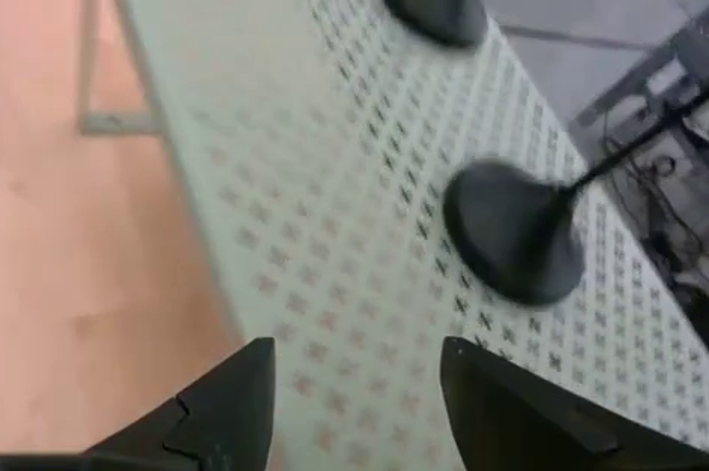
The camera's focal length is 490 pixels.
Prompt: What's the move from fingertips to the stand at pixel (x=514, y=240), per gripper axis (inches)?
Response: 2.6 inches to the right, 0.2 inches up, 3.1 inches forward

